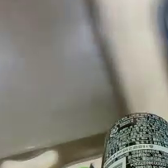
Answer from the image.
<question>Any idea how far the spot at [80, 31] is from the Pepsi can near [143, 160]? No need to be exact.</question>
<answer>~21 centimetres</answer>
<question>Estimate depth: the Pepsi can near [143, 160]. No need to be exact.</question>
<answer>~13 centimetres</answer>
<question>Could you check which is nearer to the camera, the spot at [156, 130] or the spot at [110, 23]?</question>
<answer>The spot at [156, 130]</answer>
<question>Give me the range from the camera to the spot at [53, 141]. No need to be exact.</question>
<answer>~35 centimetres</answer>
<question>please estimate depth for the spot at [52, 62]
No need to be exact.</question>
<answer>~33 centimetres</answer>
